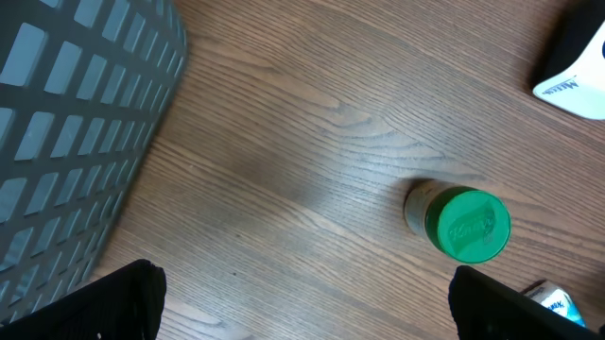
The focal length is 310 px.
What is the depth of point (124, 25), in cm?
18.3
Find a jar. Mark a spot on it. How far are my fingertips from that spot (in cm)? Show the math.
Where the fingertips would meet: pixel (300, 279), depth ≈ 9.5 cm
Jar: pixel (457, 215), depth ≈ 26.2 cm
Forward = object depth − fingertip depth = 26.2 − 9.5 = 16.7 cm
Right of the fingertips ≈ 13.2 cm
Down from the fingertips ≈ 0.5 cm
Straight-line distance = √(forward² + right² + down²) = √(16.7² + 13.2² + 0.5²) = 21.3 cm
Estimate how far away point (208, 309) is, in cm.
35.2
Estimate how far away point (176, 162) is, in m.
0.339
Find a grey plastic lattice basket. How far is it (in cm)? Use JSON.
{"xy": [93, 52], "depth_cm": 16.6}
